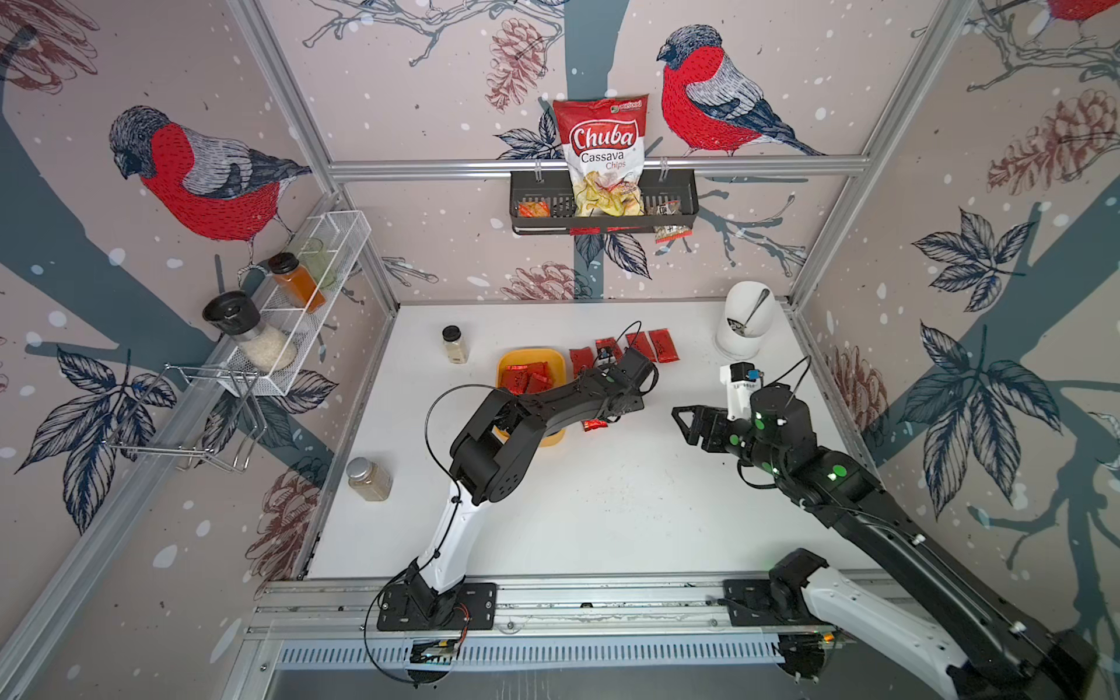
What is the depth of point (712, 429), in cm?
64.6
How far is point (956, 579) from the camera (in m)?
0.435
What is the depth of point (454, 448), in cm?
57.4
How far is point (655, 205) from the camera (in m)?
0.940
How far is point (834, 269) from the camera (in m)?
1.104
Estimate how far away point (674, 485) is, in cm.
89.0
